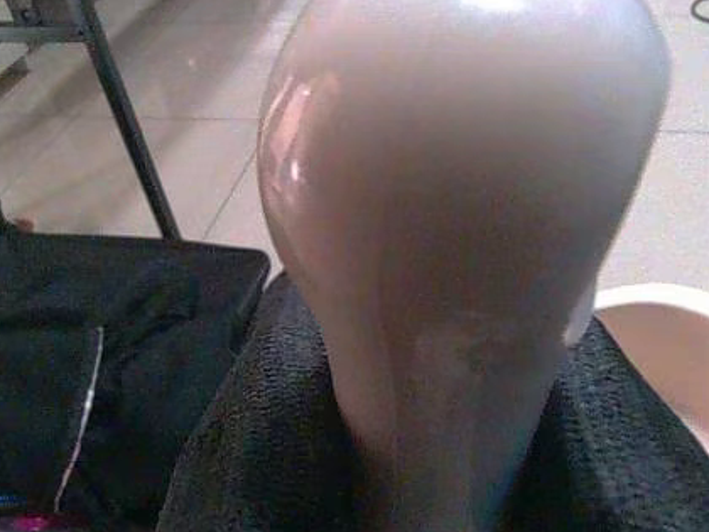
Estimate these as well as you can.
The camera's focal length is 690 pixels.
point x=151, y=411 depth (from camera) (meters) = 0.612
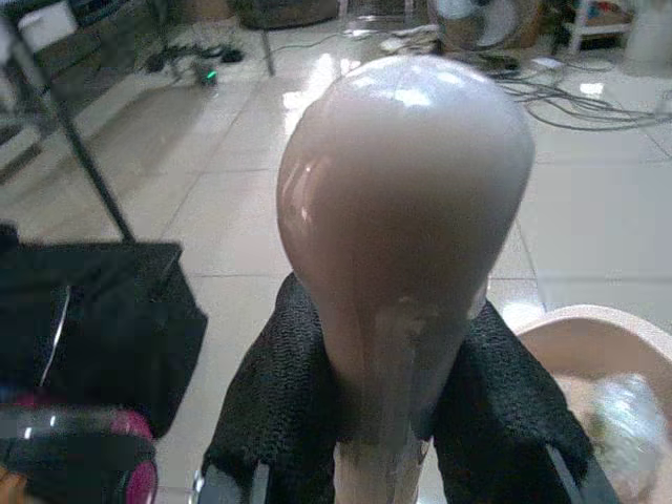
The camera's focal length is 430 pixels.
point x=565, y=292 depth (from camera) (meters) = 0.981
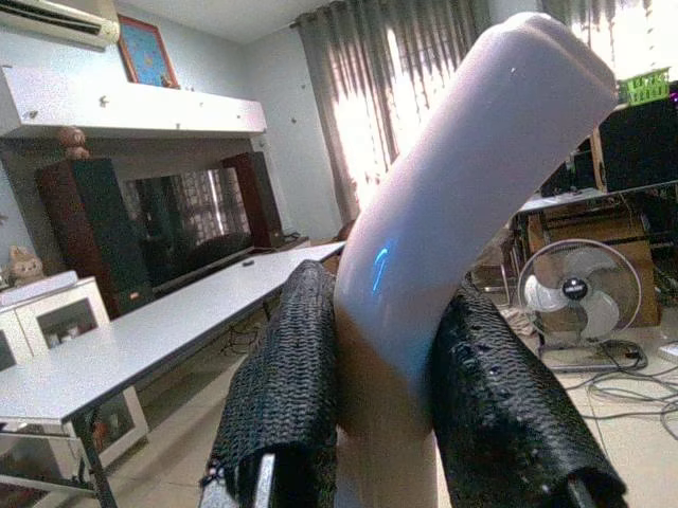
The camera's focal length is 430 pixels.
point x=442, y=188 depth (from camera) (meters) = 0.069
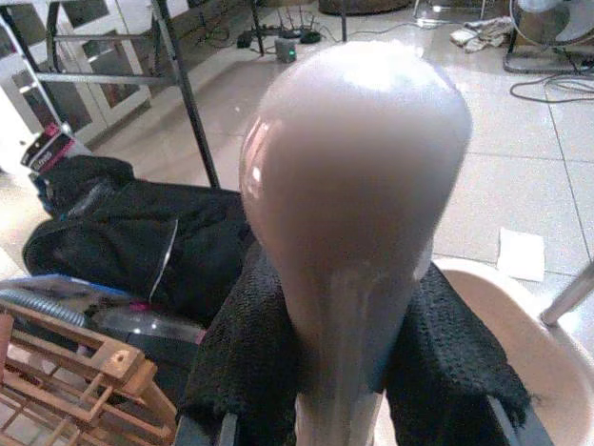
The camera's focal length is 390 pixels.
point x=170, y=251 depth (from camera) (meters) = 0.711
